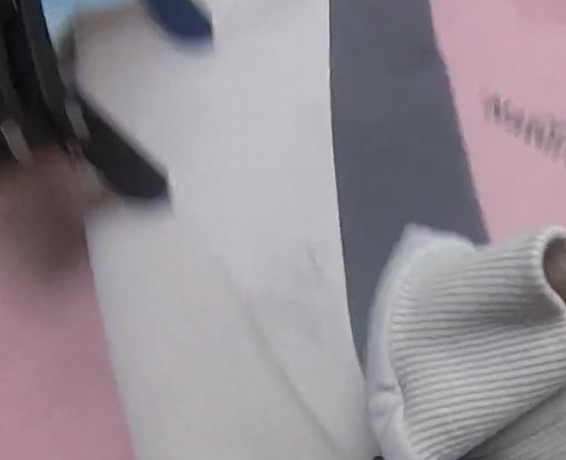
Input: Say whether the surface at (382, 165) is located less than 50 cm from the camera that shot this. Return a boolean.
Output: true
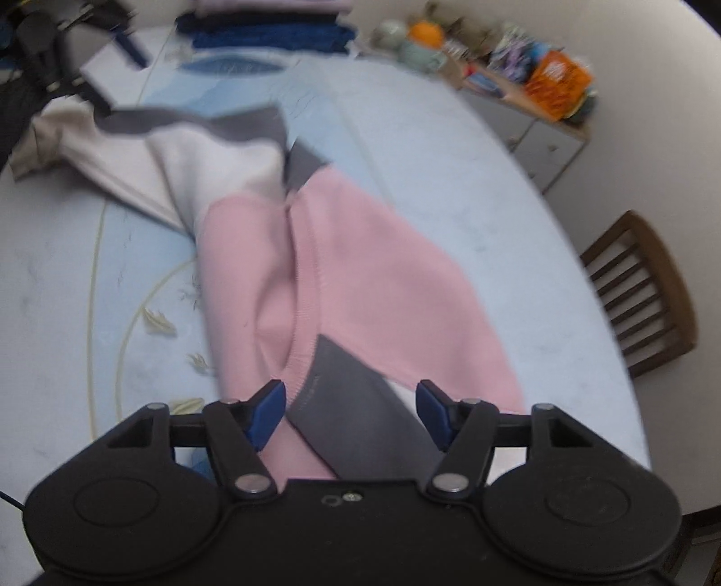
Input: Say whether the surface at (225, 42) is located less than 90 cm from the camera that shot this. Return a boolean.
Output: true
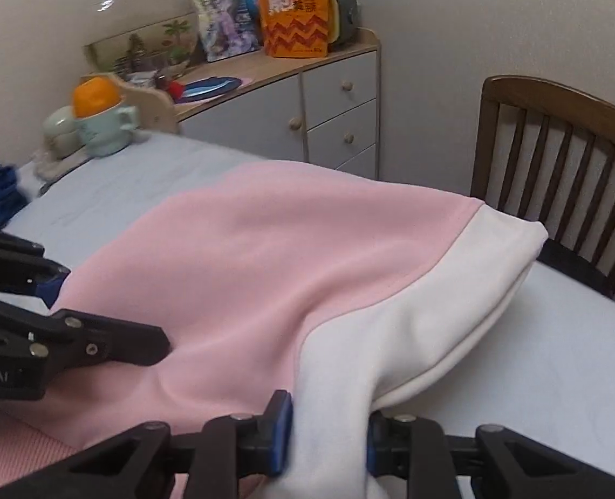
Input: Say whether the surface at (581, 207) is located less than 200 cm from the camera that shot this. Return a boolean.
Output: true
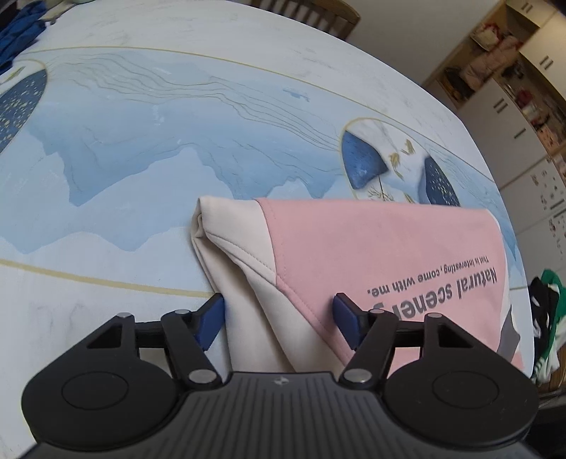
Input: Say whether the surface at (448, 274) is located less than 50 cm from the camera that shot this. Return a boolean.
Output: true
